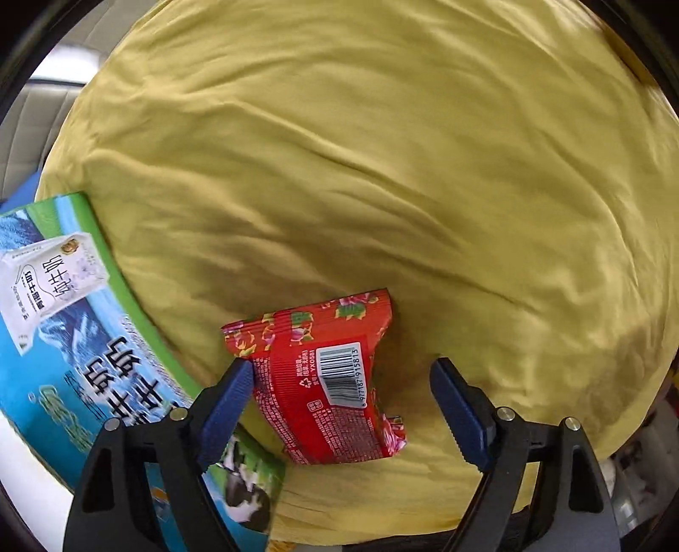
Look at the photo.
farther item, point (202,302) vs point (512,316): point (202,302)
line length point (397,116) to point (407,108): 0.005 metres
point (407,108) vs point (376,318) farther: point (376,318)
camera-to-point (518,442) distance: 0.052 metres
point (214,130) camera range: 0.084 metres
